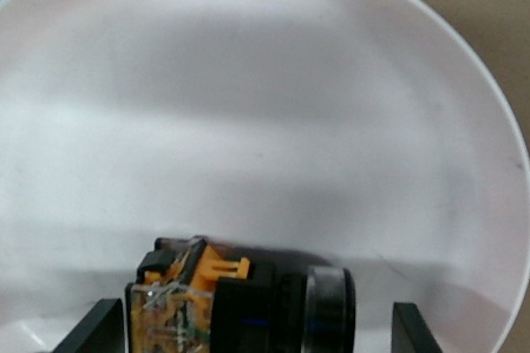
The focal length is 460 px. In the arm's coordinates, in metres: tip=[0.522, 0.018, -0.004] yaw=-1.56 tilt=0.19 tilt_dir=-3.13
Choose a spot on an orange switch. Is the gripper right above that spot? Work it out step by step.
Orange switch: pixel (236, 328)
Spot straight below the gripper: (262, 313)
Offset right in the picture: about -0.006 m
Offset up in the picture: about 0.016 m, ignoring height (the point only appears below the landing spot because of the viewpoint)
Picture right, in the arm's axes = (cos(yaw), sin(yaw)) = (cos(-1.56), sin(-1.56)) = (0.011, -1.000)
Picture up, in the arm's axes = (-sin(yaw), cos(yaw)) = (1.000, 0.011)
Move = offset right * picture right + offset up * picture up = -0.006 * (0.011, -1.000) + 0.016 * (1.000, 0.011) = (0.016, 0.006) m
Goal = tip + move = (0.522, 0.018) + (0.016, 0.006) = (0.538, 0.024) m
Distance to move = sqrt(0.016^2 + 0.006^2) = 0.017 m
Lined up (within 0.02 m)? 0.017 < 0.02, so yes
